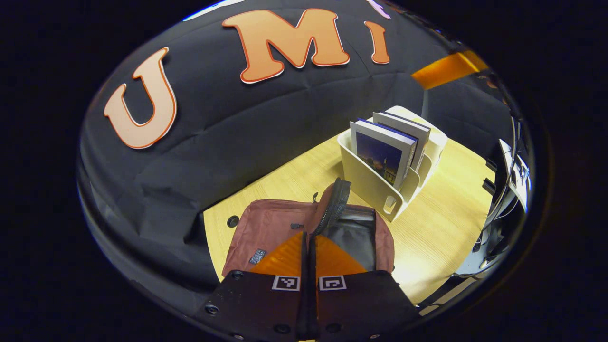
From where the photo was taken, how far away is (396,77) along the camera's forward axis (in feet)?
1.500

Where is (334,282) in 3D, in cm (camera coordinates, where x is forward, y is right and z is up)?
(5.9, 1.7, -6.6)

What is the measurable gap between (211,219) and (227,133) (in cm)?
38.3

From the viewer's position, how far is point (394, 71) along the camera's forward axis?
0.424m

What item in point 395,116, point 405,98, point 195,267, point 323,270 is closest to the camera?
point 323,270

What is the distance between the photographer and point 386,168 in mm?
323

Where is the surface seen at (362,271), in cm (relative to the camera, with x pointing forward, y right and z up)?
(7.2, 3.8, -7.1)

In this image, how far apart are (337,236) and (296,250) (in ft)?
0.879

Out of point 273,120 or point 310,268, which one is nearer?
point 310,268

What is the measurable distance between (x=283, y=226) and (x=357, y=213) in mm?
180

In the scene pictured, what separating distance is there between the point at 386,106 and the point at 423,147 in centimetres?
52.2

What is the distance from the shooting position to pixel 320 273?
0.242 ft

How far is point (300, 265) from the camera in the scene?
8.4cm

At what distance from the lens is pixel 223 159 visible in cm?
42.2

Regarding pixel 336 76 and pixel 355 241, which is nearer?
pixel 355 241

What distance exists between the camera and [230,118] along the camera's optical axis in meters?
0.346

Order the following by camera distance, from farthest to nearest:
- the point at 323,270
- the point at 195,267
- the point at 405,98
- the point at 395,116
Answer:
the point at 405,98, the point at 195,267, the point at 395,116, the point at 323,270

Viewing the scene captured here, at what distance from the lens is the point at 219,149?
1.287 feet

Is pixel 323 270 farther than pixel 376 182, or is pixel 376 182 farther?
pixel 376 182

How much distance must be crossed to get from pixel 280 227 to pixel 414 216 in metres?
0.374

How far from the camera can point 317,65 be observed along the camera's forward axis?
0.343 meters

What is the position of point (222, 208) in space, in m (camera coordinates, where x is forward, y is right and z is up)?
(0.518, -0.313, -0.157)

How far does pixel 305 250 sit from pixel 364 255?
0.892 feet
